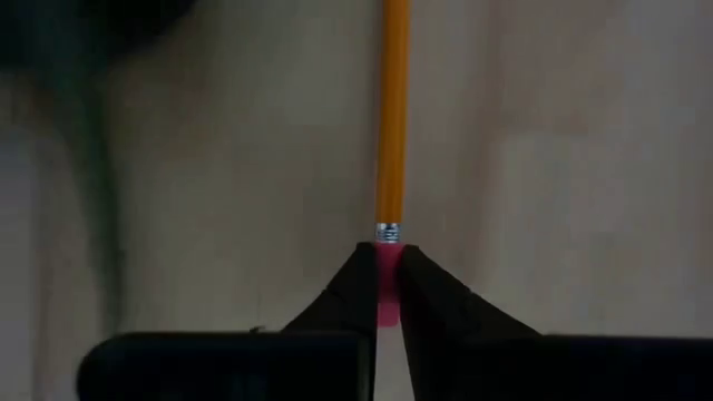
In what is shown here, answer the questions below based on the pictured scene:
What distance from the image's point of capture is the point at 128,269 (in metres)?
0.11

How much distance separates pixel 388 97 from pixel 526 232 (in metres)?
0.07

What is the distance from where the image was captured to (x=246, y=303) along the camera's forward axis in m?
0.12

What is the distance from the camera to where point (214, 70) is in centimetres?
10.6

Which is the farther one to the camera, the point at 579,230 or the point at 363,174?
the point at 579,230

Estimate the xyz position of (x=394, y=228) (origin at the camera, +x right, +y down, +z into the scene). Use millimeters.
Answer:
(10, 7, 102)

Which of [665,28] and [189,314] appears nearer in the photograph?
[189,314]

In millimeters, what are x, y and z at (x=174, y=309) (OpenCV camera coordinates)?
(-57, 33, 111)

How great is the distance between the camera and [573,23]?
0.13m

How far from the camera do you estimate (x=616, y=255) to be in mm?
145

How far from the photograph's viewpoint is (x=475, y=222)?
0.13 metres

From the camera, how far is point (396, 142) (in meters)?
0.10

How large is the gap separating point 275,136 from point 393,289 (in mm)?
58

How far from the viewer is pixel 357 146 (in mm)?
118

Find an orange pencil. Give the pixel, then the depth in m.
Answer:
(390, 111), 0.104 m

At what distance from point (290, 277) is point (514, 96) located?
0.10m

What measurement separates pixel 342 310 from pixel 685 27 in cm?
17.5

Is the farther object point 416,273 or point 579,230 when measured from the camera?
point 579,230
